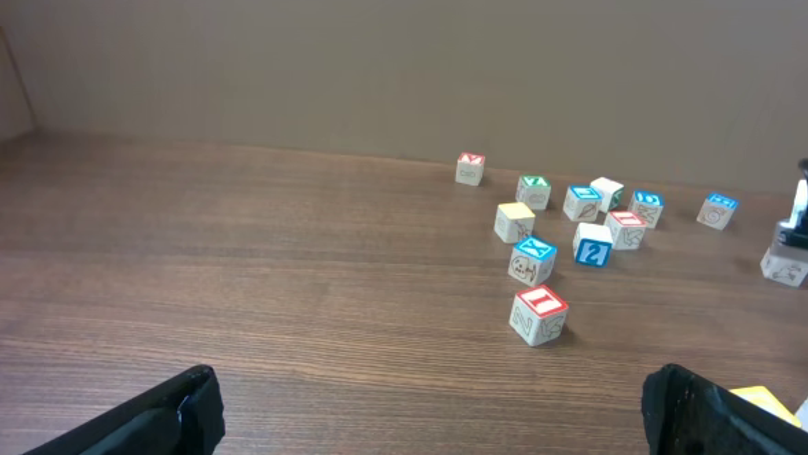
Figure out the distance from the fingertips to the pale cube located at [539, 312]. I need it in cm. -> 24.2
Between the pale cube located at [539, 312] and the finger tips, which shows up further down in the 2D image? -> the finger tips
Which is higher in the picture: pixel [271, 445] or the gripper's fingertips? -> the gripper's fingertips
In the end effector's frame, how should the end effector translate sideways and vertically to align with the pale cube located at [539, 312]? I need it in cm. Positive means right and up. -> (7.2, -12.4)
